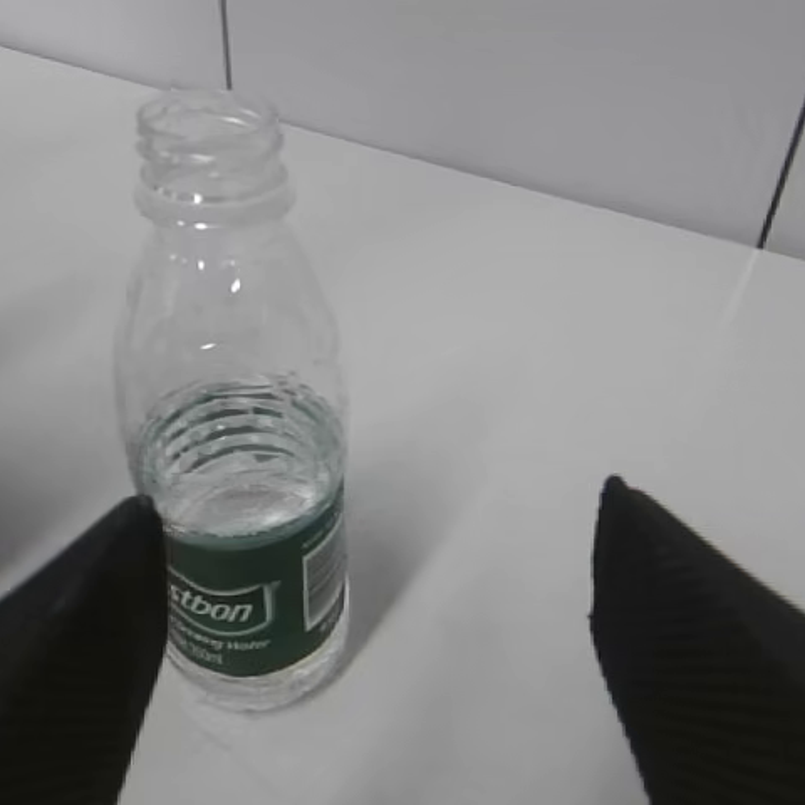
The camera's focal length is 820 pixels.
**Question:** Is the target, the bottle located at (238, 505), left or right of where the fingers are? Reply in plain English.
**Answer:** Measured against the claw, the bottle located at (238, 505) lies left.

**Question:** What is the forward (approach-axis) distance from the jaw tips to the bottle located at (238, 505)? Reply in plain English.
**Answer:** Looking down the gripper's axis, the fingertips are behind the bottle located at (238, 505) by 65mm.

